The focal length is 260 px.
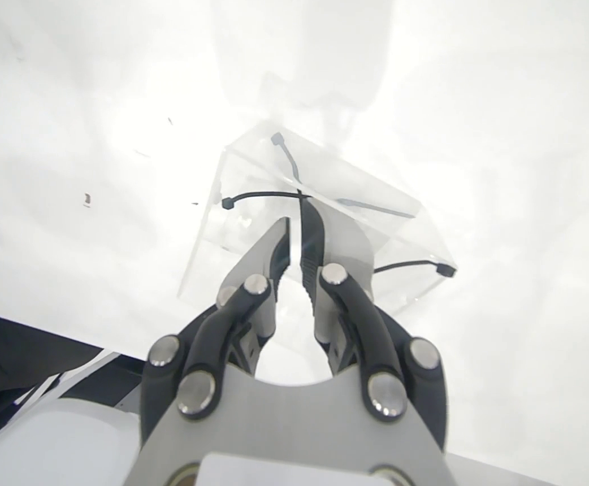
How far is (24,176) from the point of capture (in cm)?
15.9

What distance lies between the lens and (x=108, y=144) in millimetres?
134

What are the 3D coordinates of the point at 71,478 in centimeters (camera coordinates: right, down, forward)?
(-23.5, 24.4, 29.7)

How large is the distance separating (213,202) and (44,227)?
143mm

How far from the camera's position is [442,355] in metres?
0.192

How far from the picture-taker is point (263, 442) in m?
0.058

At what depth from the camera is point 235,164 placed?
0.128 metres

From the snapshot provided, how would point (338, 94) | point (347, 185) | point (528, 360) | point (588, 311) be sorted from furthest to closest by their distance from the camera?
1. point (528, 360)
2. point (588, 311)
3. point (347, 185)
4. point (338, 94)

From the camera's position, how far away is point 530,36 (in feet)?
0.258

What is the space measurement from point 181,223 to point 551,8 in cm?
19.0

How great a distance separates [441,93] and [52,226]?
0.256m

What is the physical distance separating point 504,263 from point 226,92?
0.167 metres

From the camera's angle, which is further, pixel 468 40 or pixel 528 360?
pixel 528 360

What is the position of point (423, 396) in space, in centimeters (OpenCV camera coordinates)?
(3.2, 3.7, 6.7)

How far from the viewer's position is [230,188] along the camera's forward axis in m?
0.138

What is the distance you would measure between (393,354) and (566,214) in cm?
11.7

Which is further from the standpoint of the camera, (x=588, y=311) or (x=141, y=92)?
(x=588, y=311)

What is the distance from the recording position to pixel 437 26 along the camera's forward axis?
8.1cm

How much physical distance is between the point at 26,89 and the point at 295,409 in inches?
7.51

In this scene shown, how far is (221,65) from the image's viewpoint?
0.100 metres

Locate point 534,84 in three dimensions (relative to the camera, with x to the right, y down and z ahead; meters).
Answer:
(0.090, -0.060, 0.087)

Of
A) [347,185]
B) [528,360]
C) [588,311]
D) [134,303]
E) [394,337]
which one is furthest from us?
[134,303]

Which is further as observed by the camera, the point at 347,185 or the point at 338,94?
the point at 347,185
